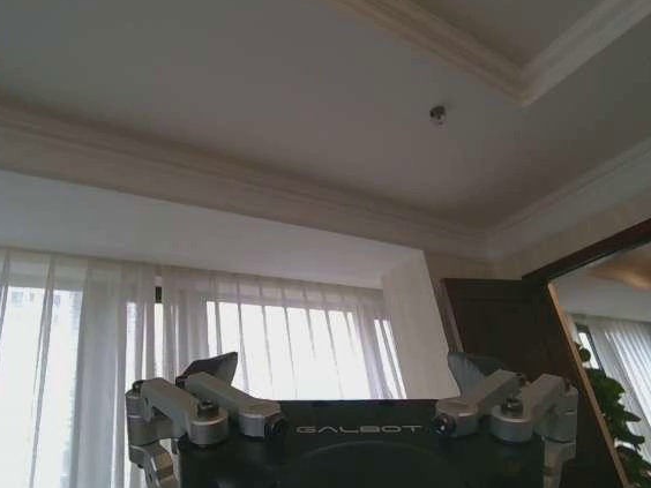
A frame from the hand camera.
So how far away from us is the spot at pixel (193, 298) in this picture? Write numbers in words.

nine feet

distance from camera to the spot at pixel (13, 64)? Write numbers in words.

five feet

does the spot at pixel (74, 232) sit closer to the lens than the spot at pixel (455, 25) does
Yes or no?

no

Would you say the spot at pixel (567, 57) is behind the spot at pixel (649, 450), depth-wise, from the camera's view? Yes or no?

no

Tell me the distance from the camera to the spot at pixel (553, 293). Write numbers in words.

nine feet

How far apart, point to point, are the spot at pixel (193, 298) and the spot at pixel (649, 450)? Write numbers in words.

thirteen feet

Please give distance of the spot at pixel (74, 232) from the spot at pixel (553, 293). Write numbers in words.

nine feet

